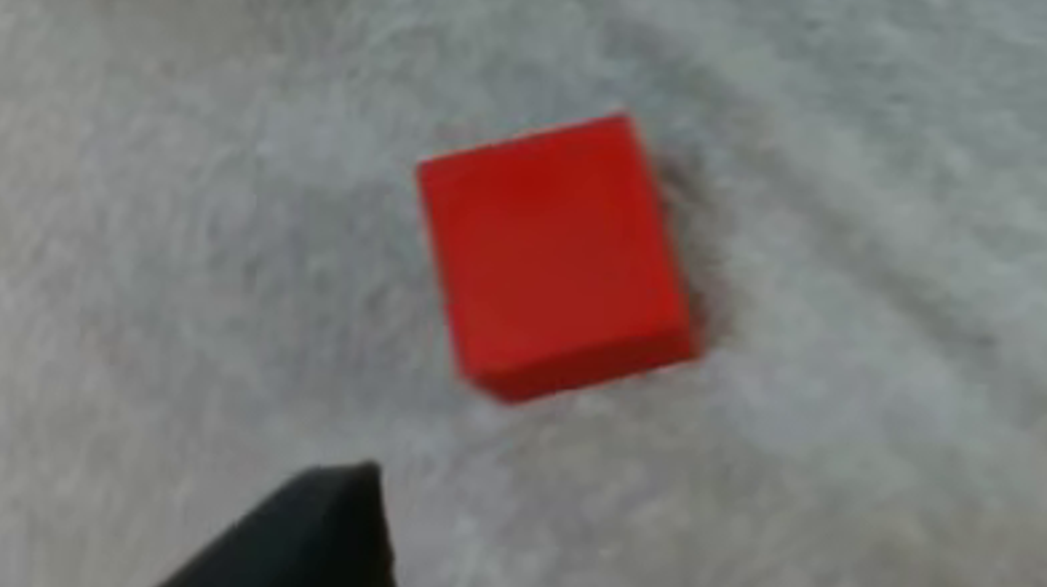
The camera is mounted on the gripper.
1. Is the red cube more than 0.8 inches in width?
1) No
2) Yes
2
